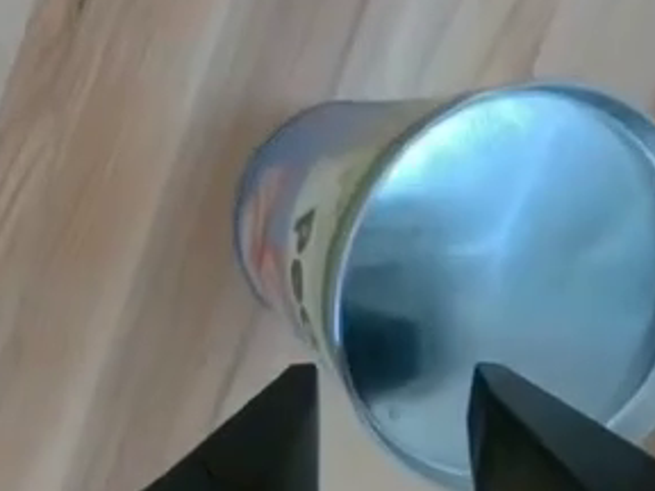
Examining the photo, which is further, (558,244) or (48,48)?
(48,48)

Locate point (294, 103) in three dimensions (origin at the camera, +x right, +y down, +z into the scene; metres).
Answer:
(-0.009, -0.037, 0.194)

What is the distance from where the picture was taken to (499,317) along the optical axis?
0.124 metres

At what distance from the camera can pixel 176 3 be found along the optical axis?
7.15 inches

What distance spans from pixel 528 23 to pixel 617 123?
0.099 m

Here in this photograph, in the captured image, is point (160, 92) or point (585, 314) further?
point (160, 92)

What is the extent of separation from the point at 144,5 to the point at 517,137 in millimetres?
105

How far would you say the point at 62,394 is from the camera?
186 mm

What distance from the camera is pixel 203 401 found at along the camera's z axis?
197 millimetres

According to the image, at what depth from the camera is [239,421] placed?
0.082 meters

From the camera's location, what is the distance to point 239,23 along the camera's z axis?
0.187m

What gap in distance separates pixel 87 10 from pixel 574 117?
0.117 m

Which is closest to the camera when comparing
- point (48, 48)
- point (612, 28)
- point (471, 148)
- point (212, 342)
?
point (471, 148)

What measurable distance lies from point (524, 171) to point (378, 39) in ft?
0.297

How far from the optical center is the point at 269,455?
7.2 centimetres

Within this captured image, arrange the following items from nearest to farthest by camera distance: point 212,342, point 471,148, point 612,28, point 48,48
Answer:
point 471,148, point 48,48, point 212,342, point 612,28

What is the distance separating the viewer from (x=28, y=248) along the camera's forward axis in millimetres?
179

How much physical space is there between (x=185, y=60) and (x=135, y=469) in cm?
10.7

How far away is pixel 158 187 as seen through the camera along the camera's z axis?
18.6 cm

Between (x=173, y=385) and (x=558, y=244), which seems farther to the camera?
(x=173, y=385)

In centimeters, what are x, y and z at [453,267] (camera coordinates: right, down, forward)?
(2.1, 0.4, 12.1)

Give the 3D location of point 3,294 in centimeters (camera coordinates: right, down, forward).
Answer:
(-7.9, 1.2, 17.9)

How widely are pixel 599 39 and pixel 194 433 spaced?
0.161 metres
